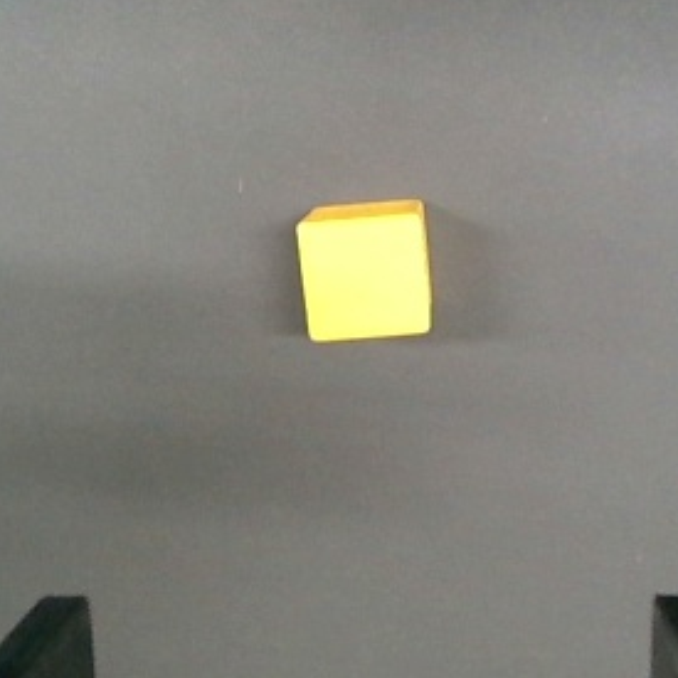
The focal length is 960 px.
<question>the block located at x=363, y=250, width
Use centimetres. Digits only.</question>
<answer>5.1</answer>
